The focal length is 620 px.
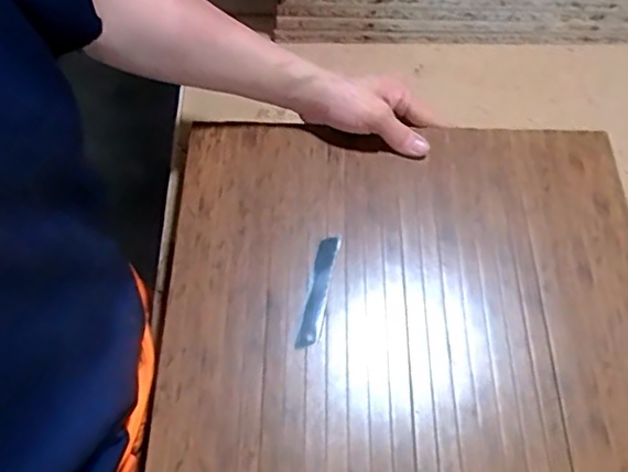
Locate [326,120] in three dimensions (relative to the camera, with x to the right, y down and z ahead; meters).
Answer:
(0.011, -0.102, 0.544)

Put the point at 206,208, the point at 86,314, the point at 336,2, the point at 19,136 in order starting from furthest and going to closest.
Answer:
the point at 336,2, the point at 206,208, the point at 86,314, the point at 19,136

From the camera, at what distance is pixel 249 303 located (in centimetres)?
48.3

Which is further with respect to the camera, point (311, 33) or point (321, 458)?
point (311, 33)

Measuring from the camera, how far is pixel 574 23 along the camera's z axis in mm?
674

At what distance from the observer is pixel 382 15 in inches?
26.12

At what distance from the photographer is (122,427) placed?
16.59 inches

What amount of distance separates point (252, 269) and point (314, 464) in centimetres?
15.7

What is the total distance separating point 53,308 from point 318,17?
434 mm

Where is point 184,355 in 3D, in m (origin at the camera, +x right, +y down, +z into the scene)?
(-0.098, 0.090, 0.465)

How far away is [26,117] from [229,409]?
239 millimetres

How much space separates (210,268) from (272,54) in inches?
7.22

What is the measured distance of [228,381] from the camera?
0.456 m

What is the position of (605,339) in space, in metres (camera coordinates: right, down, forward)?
(0.227, 0.080, 0.479)

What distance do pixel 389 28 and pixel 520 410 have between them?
1.398 ft

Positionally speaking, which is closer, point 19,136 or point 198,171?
point 19,136

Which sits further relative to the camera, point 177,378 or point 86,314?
point 177,378

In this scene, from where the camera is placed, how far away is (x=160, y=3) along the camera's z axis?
480mm

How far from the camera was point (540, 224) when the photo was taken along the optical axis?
52.5 centimetres

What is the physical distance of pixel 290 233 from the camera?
514mm

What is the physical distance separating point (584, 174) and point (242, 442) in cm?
37.7

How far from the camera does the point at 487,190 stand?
541 mm

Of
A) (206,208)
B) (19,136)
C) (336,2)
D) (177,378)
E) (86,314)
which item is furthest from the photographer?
(336,2)
